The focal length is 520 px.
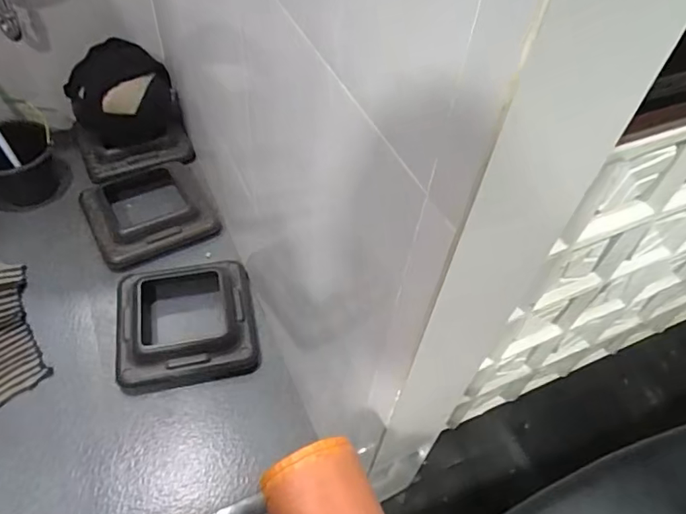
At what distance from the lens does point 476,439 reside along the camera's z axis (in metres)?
1.39

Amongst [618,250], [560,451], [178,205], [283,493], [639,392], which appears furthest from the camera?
[178,205]

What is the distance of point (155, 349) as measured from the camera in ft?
4.64

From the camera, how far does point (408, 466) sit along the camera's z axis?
1.27m

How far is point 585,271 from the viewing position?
986 mm

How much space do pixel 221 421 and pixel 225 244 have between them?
1.937 feet

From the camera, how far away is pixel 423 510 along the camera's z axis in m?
1.31

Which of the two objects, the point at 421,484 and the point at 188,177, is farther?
the point at 188,177

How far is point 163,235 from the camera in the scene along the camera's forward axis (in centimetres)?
170.0

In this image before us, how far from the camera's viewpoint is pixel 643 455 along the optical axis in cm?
94.2

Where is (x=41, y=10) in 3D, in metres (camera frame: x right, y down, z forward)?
(-0.882, -0.720, 1.511)

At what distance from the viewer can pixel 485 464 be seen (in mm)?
1351

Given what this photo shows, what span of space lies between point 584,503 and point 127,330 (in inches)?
47.78

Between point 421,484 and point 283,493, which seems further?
point 421,484

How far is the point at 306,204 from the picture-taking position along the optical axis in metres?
1.55

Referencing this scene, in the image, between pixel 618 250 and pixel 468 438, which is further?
pixel 468 438

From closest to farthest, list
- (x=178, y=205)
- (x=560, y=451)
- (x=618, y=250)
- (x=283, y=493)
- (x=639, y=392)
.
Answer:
(x=283, y=493) → (x=618, y=250) → (x=560, y=451) → (x=639, y=392) → (x=178, y=205)

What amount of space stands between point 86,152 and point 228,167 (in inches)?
20.84

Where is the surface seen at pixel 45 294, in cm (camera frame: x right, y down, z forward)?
(-92.1, 11.8, 160.2)

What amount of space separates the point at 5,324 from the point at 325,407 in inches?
38.00

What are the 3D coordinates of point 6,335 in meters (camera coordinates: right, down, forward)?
(-0.959, 0.225, 1.475)

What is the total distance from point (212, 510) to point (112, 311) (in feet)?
2.18

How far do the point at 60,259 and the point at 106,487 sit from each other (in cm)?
77.0
